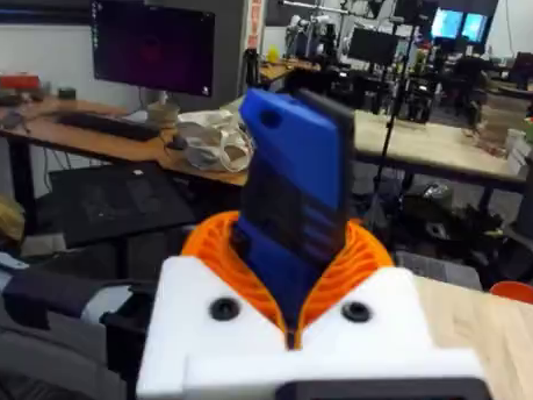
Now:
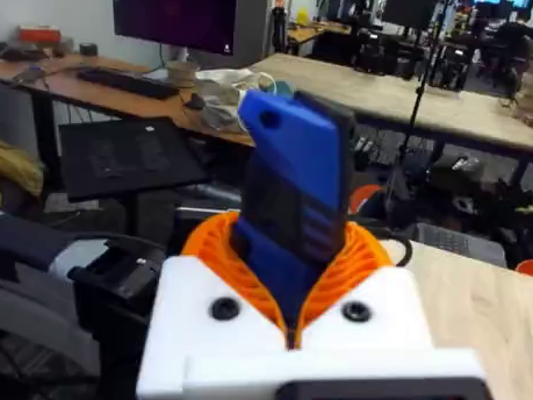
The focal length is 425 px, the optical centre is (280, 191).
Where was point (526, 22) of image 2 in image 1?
[481, 55]
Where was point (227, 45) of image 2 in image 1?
[205, 88]
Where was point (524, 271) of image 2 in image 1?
[497, 293]
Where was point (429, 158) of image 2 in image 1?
[401, 188]
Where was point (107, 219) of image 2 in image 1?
[88, 260]
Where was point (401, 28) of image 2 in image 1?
[367, 64]
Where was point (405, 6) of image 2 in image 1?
[369, 42]
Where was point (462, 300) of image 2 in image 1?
[445, 323]
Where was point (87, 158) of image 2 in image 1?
[80, 204]
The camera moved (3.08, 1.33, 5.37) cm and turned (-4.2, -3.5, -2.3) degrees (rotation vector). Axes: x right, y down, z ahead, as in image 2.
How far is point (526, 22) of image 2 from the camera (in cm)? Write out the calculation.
Match in image 1: (481, 55)
Lens distortion: small
Corrected for the turn = (481, 55) rotated by (4.2, 3.5, 2.3) degrees = (526, 24)
Shift in y = 24 - 22 = 2 px, too small to triangulate
Depth by eye ≈ 501.7 cm
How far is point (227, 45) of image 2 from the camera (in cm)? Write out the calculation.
Match in image 1: (205, 88)
Lens distortion: small
Corrected for the turn = (205, 88) rotated by (4.2, 3.5, 2.3) degrees = (235, 53)
Shift in x = 235 - 227 = 8 px, too small to triangulate
Depth by eye ≈ 178.2 cm
